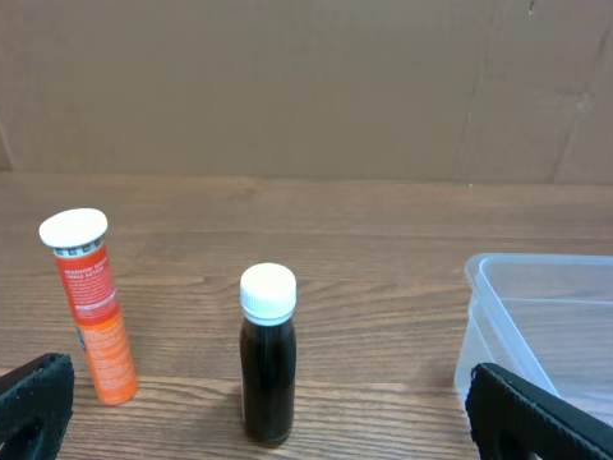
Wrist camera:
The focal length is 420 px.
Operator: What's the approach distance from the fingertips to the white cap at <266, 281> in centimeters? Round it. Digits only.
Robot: 11
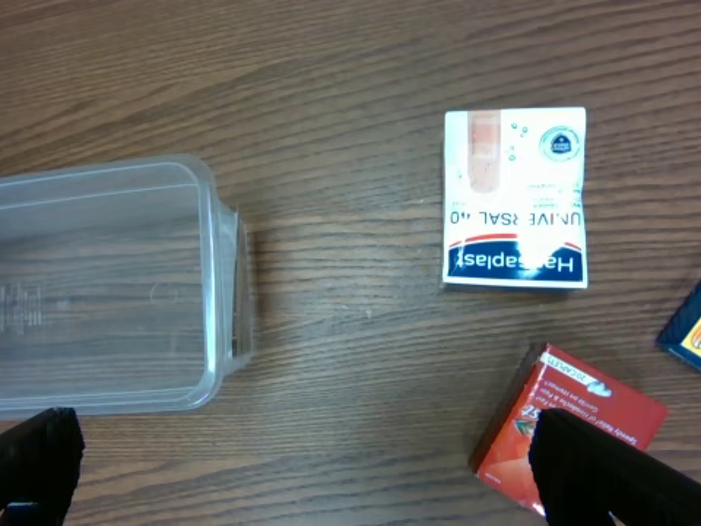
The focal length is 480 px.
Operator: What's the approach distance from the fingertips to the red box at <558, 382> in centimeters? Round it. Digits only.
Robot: 14
